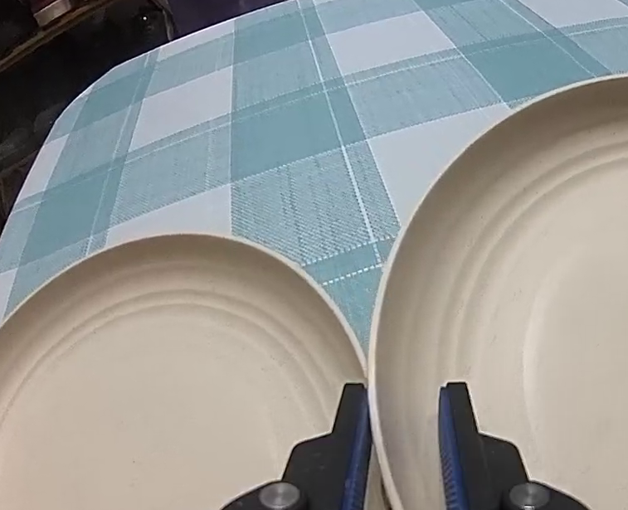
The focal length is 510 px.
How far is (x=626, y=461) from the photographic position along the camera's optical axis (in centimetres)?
11.3

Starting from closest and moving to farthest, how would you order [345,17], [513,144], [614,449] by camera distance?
[614,449] → [513,144] → [345,17]

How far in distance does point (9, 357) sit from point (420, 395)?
0.187 metres

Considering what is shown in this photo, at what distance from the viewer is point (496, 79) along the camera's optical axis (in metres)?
0.267

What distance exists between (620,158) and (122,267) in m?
0.208

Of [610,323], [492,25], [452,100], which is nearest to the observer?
[610,323]

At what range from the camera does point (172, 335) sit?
0.646 ft

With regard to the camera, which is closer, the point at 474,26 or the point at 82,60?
the point at 474,26

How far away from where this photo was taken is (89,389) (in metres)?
0.193

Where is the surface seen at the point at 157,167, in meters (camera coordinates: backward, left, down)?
(-0.301, 0.098, -0.053)

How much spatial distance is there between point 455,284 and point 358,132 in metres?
0.136

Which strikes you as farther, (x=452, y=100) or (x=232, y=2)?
(x=232, y=2)

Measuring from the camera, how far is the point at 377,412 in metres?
0.114

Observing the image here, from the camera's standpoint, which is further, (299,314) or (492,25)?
(492,25)

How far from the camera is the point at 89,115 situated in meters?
0.398

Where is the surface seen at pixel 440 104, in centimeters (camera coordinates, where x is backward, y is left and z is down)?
(-26.3, -6.7, -8.3)

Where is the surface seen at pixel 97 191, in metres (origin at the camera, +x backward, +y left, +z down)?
(-0.307, 0.141, -0.041)

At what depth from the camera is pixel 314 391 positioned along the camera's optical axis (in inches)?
6.39

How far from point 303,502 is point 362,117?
0.756 feet

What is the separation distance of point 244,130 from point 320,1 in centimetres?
19.9

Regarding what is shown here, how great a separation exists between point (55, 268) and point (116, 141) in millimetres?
117

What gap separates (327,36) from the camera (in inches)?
14.23

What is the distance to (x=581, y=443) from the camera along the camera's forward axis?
0.396 ft
